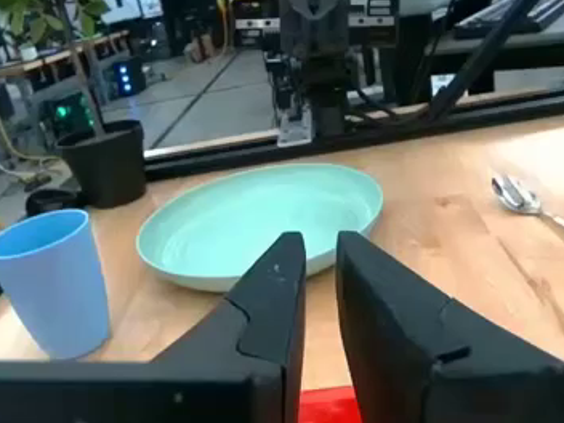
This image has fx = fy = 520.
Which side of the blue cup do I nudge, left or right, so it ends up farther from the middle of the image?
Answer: Right
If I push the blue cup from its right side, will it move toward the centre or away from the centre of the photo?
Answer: Away from the centre
